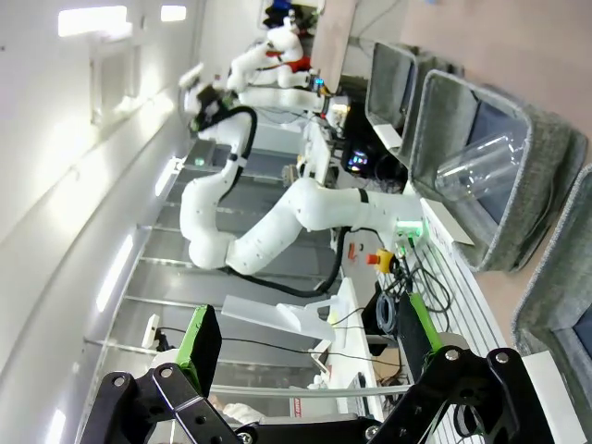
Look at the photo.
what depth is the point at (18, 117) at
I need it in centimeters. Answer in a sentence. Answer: In camera coordinates, the point at (18, 117) has a depth of 139.5 centimeters.
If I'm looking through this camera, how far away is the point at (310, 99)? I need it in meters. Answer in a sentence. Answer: From the lens, the point at (310, 99) is about 2.067 meters away.
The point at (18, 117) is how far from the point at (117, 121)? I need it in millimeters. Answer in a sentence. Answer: The point at (18, 117) lies at a distance from the point at (117, 121) of about 1540 millimeters.
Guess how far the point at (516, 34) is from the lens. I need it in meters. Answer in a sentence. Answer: Relative to the camera, the point at (516, 34) sits at a depth of 0.368 meters.
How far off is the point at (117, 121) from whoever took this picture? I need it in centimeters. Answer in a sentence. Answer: Measured from the camera, the point at (117, 121) is 287.4 centimeters away.
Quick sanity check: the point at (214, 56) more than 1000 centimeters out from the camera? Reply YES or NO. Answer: NO
